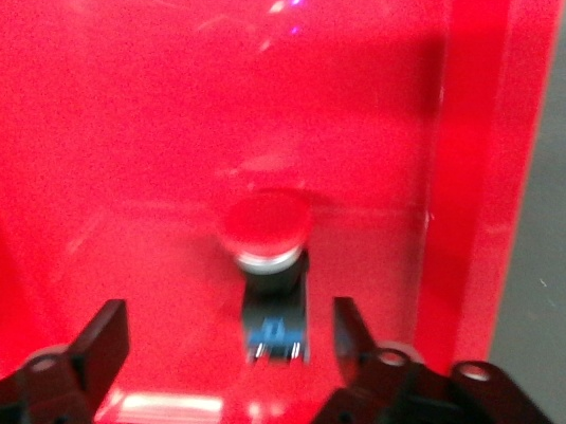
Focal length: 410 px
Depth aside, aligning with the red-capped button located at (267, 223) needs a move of 0.01 meters to the right and 0.04 meters up.
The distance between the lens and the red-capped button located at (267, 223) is 0.17 meters.
